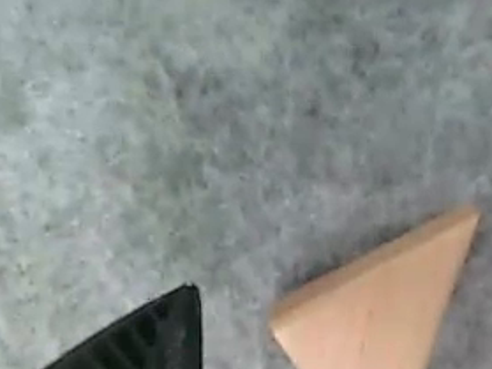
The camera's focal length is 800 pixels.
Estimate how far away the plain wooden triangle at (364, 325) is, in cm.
12.4
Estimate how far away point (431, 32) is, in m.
0.114
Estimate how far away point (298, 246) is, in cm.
12.5
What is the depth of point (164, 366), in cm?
11.0
